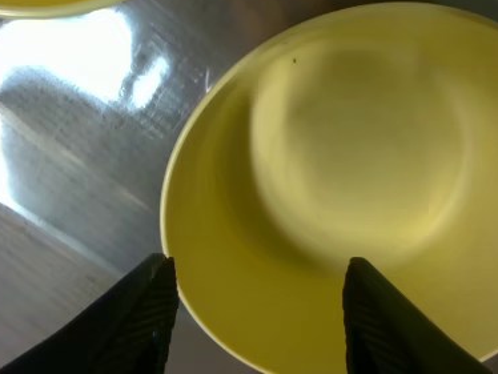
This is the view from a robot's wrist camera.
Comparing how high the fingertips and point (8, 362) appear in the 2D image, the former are higher.
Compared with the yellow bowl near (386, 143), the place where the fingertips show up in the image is lower.
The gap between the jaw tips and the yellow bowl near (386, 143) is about 0.092 m.
